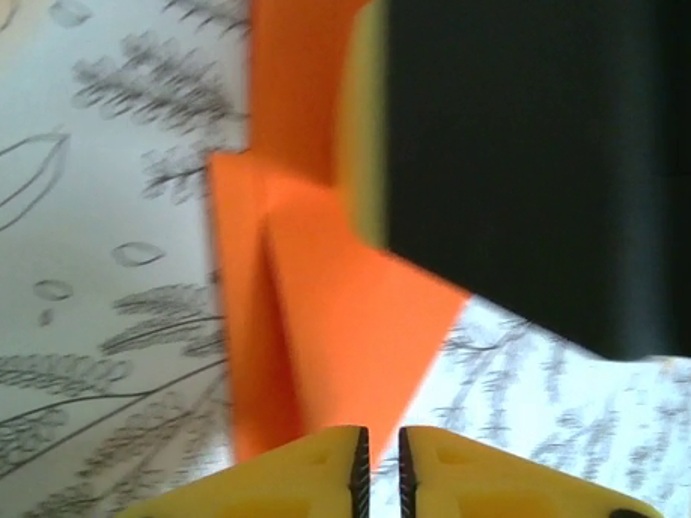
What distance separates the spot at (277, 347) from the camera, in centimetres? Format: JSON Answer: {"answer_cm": 11.1}
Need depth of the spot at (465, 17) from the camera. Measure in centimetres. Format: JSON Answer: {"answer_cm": 7.1}
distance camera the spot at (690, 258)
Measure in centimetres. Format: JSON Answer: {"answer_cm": 6.1}
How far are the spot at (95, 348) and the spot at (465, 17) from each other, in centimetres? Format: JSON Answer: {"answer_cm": 7.1}
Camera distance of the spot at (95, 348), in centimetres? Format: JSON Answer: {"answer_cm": 9.0}
